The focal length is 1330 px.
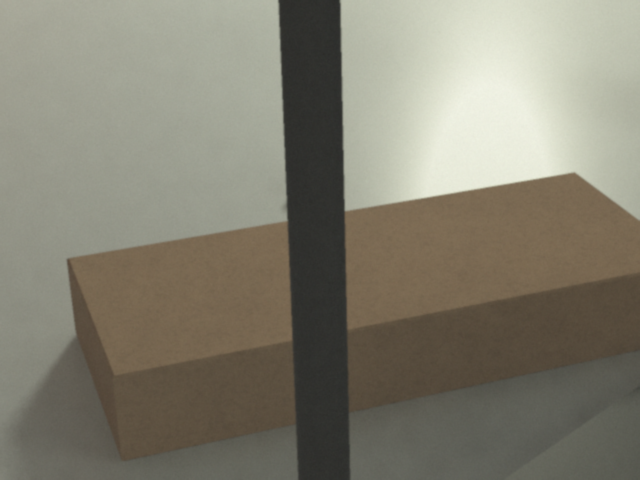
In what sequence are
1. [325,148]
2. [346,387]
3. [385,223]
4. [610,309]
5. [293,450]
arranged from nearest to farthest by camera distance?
[325,148] < [346,387] < [293,450] < [610,309] < [385,223]

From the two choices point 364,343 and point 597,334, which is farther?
point 597,334

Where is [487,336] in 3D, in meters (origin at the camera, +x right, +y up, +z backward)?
(0.057, -0.033, -0.449)

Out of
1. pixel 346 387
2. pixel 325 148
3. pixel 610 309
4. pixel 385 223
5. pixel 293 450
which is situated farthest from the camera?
pixel 385 223

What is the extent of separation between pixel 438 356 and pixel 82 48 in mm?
437

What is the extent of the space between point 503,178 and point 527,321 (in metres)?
0.17

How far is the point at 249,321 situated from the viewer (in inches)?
17.18

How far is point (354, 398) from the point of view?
0.44 meters

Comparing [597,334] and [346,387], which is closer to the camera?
[346,387]

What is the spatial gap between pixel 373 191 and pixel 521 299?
17.0 centimetres

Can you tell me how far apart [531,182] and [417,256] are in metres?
0.08

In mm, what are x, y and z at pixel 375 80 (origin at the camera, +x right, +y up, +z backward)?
(31, 89, -743)

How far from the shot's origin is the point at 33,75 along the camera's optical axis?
766mm

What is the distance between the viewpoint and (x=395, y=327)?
43.5 centimetres

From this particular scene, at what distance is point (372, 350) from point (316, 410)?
0.13 m

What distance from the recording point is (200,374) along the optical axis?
41.8 cm

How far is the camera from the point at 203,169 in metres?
0.64

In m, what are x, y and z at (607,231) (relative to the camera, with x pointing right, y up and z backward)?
(0.106, 0.003, -0.490)

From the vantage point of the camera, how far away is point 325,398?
0.31 metres

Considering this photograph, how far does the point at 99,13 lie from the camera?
877mm

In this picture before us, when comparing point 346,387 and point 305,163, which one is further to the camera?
point 346,387

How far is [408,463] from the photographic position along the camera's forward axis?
41.7 cm
